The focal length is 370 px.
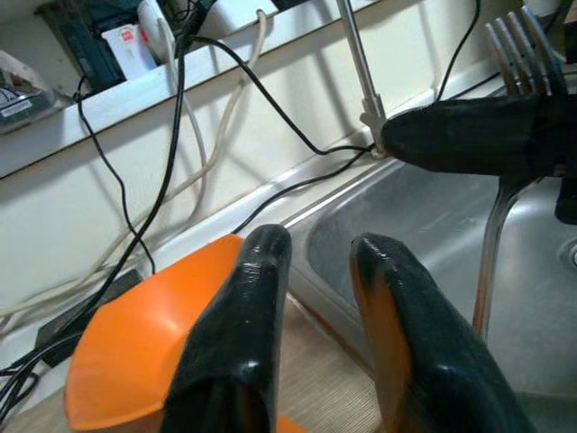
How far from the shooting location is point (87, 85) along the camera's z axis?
46.5cm

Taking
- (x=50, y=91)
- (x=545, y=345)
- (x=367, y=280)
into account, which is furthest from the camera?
(x=545, y=345)

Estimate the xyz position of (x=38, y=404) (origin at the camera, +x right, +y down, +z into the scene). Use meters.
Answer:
(-0.257, 0.188, 0.366)

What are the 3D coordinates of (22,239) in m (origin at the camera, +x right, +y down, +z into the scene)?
(-0.322, 0.026, 0.430)

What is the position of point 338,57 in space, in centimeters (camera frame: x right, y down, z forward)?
(6.8, -24.4, 55.6)

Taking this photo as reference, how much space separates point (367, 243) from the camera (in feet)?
0.292

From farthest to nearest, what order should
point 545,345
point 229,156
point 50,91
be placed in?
point 229,156 → point 545,345 → point 50,91

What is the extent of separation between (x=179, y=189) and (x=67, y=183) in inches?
5.25

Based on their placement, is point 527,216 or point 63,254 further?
point 527,216

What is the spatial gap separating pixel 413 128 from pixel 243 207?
39.9 cm

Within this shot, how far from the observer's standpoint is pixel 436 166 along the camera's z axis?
16.2cm

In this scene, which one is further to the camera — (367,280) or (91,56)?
(91,56)

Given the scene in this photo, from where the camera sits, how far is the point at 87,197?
447 mm

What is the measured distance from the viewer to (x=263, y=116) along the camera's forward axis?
0.528 metres

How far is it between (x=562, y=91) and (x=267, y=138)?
0.439 metres

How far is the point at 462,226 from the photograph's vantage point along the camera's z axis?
59.2cm

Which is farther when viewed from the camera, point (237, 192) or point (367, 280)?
point (237, 192)

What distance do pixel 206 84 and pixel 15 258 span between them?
0.314 m

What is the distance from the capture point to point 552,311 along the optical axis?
17.85 inches

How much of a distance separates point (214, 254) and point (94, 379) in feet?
0.490

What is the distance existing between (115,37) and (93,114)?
120 millimetres

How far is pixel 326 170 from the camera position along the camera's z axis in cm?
57.4

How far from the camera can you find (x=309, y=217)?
48.5cm
